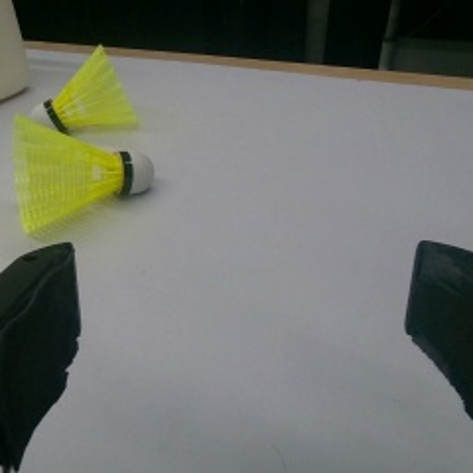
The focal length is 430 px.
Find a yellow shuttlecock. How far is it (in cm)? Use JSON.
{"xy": [71, 174], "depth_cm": 23.6}
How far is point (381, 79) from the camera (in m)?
0.420
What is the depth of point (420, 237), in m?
0.223
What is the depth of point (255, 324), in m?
0.182
